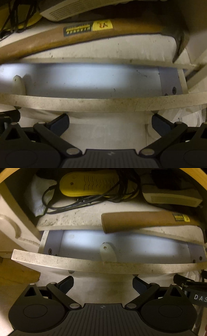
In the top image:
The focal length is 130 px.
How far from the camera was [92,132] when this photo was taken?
206 millimetres

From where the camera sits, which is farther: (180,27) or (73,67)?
(73,67)

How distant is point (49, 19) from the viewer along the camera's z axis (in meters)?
0.181

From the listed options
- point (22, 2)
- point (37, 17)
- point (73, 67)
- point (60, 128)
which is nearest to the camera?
point (60, 128)

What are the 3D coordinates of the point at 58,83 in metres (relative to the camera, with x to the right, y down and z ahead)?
(-0.088, -0.002, 0.241)

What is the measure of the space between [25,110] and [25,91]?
10.2 cm

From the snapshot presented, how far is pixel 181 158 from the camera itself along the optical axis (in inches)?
1.70

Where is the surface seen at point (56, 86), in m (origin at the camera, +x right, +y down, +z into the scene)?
(-0.092, 0.005, 0.238)

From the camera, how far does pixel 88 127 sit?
21.0 cm

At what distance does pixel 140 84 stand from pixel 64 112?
0.165m

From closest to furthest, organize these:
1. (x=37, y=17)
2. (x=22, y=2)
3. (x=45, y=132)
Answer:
1. (x=45, y=132)
2. (x=22, y=2)
3. (x=37, y=17)

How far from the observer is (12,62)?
0.526 feet

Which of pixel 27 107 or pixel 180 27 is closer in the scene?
pixel 27 107

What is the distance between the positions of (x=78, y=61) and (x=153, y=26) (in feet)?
0.399

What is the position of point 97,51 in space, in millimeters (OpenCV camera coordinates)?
(-8, -42, 166)

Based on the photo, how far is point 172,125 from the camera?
0.285 feet

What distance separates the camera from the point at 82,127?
0.209 m

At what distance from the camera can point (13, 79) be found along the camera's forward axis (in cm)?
21.1

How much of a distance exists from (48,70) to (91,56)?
0.135 metres

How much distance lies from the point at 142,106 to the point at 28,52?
16.0 cm

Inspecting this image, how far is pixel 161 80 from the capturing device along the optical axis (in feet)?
0.791

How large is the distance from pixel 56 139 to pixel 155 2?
0.847ft

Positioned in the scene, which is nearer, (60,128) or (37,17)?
(60,128)
